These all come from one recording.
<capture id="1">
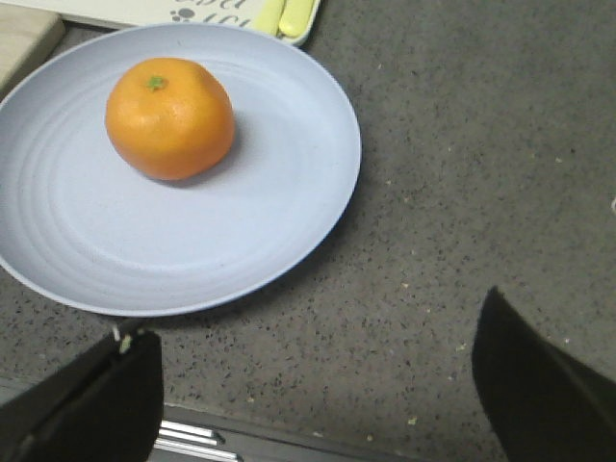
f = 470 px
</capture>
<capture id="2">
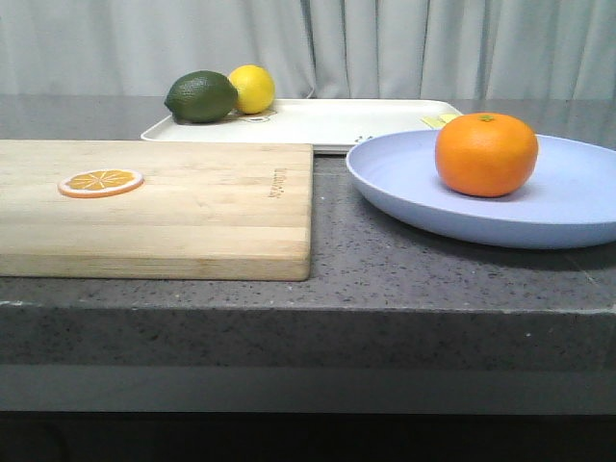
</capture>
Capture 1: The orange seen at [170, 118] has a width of seven centimetres.
